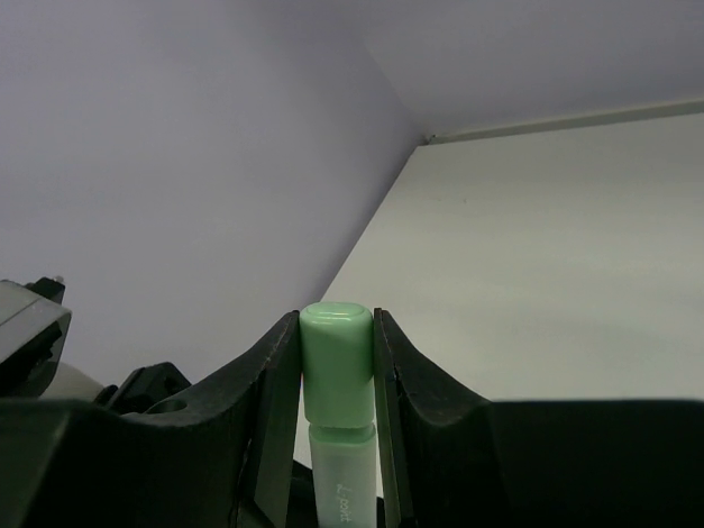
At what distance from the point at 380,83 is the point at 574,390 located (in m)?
0.604

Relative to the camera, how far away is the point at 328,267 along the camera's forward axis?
0.776 metres

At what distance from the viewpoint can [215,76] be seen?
2.024ft

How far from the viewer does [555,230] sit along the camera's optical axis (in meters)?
0.533

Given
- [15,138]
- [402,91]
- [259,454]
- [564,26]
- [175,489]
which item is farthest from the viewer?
[402,91]

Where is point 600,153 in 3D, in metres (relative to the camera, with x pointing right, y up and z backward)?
(0.316, 0.141, -0.560)

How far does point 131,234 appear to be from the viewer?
57.8cm

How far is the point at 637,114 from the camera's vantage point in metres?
0.564

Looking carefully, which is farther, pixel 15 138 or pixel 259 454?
pixel 15 138

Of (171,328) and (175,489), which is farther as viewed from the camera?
(171,328)

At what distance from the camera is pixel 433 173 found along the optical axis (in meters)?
0.765

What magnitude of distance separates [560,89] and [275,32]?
0.424 meters

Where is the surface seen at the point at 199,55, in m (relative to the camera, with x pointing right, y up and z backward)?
(-0.207, 0.283, -0.600)

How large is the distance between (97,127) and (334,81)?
368mm

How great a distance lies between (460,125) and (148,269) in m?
0.569

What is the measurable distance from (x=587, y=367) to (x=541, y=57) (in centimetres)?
42.3

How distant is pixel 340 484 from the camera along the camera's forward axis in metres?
0.161

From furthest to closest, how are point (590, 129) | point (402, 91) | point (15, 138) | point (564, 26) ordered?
point (402, 91) > point (590, 129) > point (564, 26) > point (15, 138)

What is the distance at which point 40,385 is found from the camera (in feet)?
0.529

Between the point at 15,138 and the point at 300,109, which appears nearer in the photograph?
the point at 15,138

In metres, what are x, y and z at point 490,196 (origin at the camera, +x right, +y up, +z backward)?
(0.200, 0.099, -0.642)

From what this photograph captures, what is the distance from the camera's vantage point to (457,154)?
756 millimetres

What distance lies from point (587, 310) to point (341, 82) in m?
0.525
